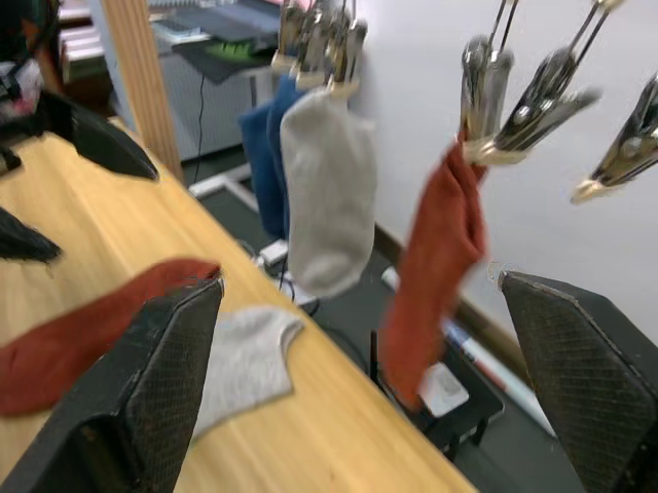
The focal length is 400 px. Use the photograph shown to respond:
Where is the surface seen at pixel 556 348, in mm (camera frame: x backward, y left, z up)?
(-80, -45, -21)

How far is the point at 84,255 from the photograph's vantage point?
37.7 cm

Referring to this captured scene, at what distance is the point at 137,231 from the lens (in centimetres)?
40.1

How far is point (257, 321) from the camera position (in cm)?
31.7

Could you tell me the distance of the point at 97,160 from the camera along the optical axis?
0.226m

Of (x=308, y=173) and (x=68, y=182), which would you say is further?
(x=68, y=182)

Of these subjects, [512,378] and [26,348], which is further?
[512,378]

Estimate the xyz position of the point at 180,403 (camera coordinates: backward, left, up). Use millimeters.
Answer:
(-74, 28, -29)

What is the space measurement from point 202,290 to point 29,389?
274 millimetres

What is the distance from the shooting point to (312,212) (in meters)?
0.314

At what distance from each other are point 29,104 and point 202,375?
0.209m

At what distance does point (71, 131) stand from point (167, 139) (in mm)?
370

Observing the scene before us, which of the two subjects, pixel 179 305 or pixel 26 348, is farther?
pixel 26 348

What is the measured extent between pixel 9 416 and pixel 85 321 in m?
0.077

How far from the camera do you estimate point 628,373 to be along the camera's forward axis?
0.062m

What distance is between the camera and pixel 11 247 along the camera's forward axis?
6.87 inches

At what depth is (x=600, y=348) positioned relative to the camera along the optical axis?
6.7 cm

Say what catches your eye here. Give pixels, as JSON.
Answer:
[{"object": "hanging red sock", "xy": [438, 257]}]
